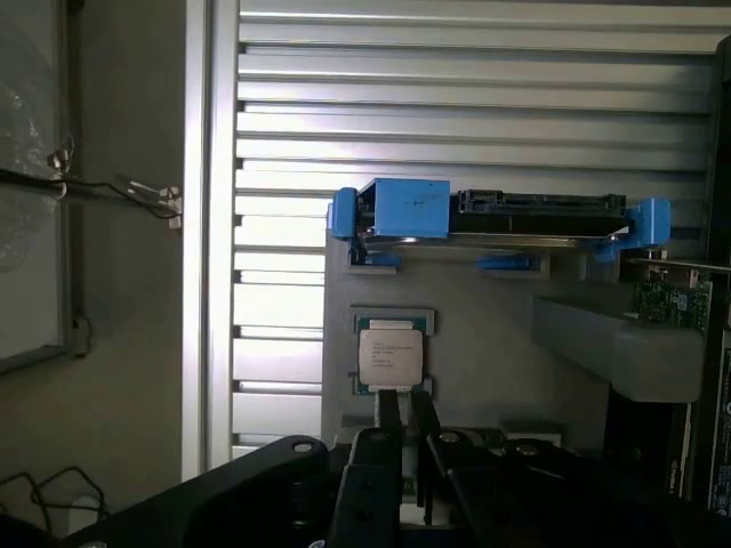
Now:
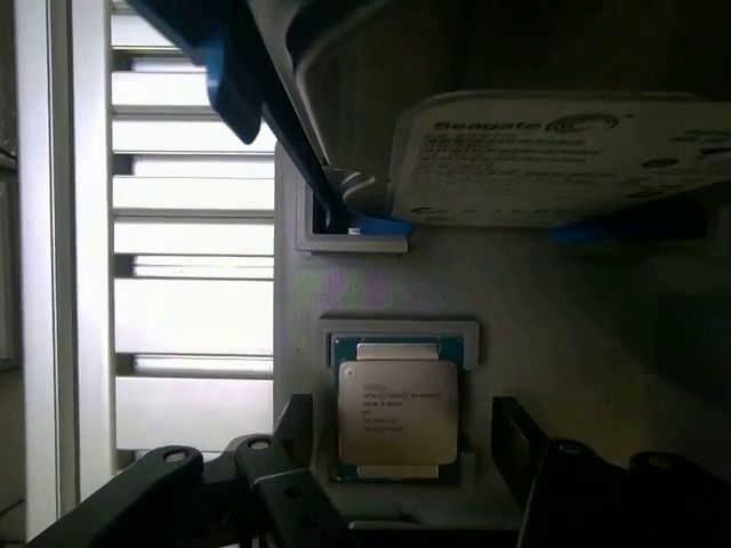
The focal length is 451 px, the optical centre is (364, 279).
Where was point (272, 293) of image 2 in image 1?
[323, 293]
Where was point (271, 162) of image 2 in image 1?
[323, 221]
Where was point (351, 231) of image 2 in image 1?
[367, 261]
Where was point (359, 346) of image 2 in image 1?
[371, 321]
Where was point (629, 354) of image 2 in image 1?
[517, 329]
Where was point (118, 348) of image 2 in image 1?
[235, 322]
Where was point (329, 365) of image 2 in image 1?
[354, 332]
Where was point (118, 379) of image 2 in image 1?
[234, 340]
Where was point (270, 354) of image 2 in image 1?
[320, 327]
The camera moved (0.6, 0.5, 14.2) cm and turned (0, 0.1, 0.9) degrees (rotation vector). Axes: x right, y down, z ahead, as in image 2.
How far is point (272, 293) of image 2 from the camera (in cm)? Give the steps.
In image 1: (323, 293)
Lens distortion: small
Without the rotation = (323, 293) rotated by (0, -0.1, -0.9) degrees = (322, 294)
Parallax in x = 322 − 272 = 50 px
Pixels from centre = 322 − 364 = -42 px
Depth = (focal length × move right − pixels from centre × move ahead) / parallax = (451 × 0.6 − (-42) × 14.2) / 50 = (270.6 − (-596.4)) / 50 = 867 / 50 = 17.3 cm
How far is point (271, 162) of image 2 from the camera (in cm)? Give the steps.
In image 1: (323, 221)
Lens distortion: small
Without the rotation = (323, 221) rotated by (0, -0.1, -0.9) degrees = (321, 222)
Parallax in y = 222 − 162 = 60 px
Pixels from centre = 222 − 279 = -57 px
Depth = (focal length × move down − pixels from centre × move ahead) / parallax = (451 × 0.5 − (-57) × 14.2) / 60 = (225.5 − (-809.4)) / 60 = 1034.9 / 60 = 17.2 cm
